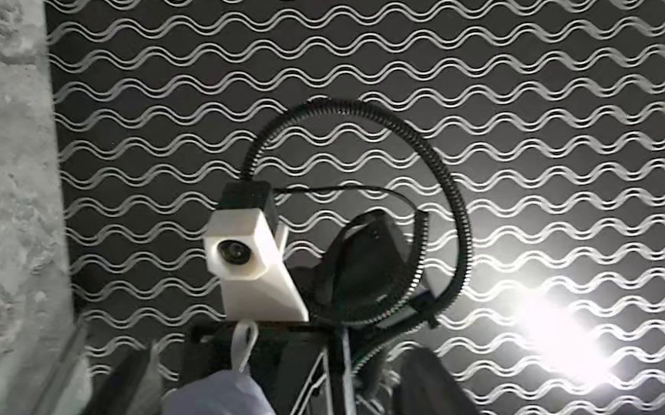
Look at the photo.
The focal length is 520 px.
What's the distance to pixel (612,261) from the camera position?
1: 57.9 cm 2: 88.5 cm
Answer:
2
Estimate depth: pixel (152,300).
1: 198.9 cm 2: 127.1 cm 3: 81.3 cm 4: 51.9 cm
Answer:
3
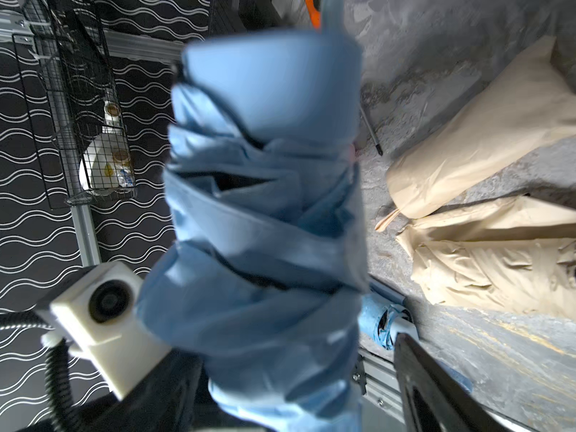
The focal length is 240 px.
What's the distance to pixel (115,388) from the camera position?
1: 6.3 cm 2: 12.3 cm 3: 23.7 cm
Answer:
2
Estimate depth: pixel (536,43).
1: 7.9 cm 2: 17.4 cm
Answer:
2
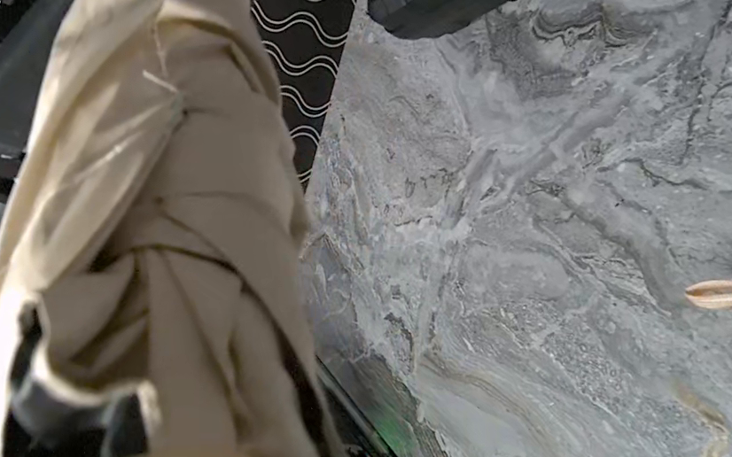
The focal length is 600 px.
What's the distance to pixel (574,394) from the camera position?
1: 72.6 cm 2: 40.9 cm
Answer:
2
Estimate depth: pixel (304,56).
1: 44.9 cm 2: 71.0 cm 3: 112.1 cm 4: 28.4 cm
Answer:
2
